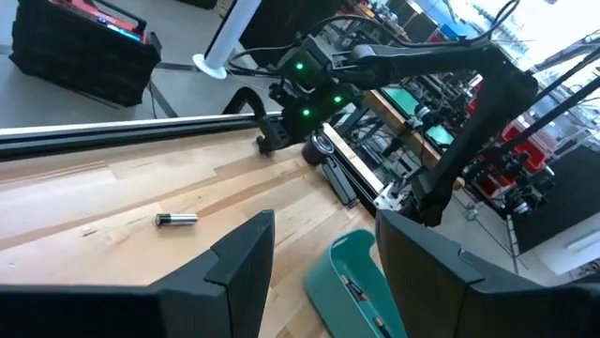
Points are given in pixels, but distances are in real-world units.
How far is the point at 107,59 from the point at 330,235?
146.5 cm

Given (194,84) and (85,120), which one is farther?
(194,84)

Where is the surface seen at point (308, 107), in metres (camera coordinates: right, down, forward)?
(0.012, -0.111, 0.526)

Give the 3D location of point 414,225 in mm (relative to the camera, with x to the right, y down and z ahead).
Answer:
(34, 16, 90)

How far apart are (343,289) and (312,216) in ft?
0.679

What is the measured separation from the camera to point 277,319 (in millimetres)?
387

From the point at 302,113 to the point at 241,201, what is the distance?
7.30 inches

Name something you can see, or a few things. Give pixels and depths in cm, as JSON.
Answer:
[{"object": "lone silvery battery", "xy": [176, 221], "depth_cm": 38.9}]

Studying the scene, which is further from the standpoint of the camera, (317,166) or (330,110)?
(317,166)

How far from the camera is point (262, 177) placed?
1.847 feet

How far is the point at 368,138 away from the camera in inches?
123.30

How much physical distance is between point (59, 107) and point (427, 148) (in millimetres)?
1841

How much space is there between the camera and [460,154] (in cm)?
58.0

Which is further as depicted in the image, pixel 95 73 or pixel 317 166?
pixel 95 73

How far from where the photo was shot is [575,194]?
369.6cm

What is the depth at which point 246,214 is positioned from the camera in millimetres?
475

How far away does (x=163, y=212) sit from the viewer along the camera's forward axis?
15.28 inches

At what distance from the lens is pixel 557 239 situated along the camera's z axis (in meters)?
3.881
